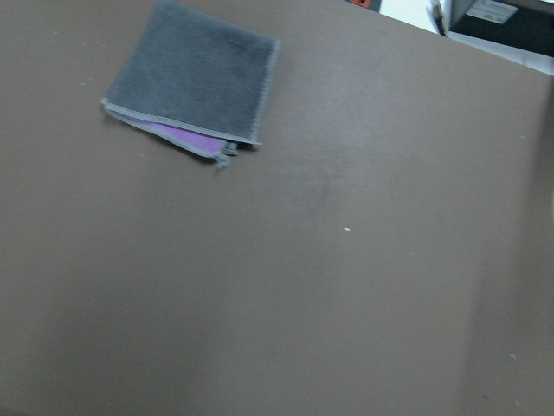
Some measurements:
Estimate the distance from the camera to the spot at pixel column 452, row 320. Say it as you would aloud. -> three hundred forty-eight millimetres
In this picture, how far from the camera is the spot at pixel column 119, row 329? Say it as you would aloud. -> three hundred fifteen millimetres
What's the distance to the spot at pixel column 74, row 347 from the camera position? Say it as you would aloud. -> three hundred eight millimetres
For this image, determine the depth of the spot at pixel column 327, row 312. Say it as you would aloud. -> three hundred thirty-six millimetres
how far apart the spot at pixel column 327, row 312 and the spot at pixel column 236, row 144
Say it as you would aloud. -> one hundred sixty-four millimetres
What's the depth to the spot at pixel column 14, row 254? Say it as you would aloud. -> three hundred seventeen millimetres
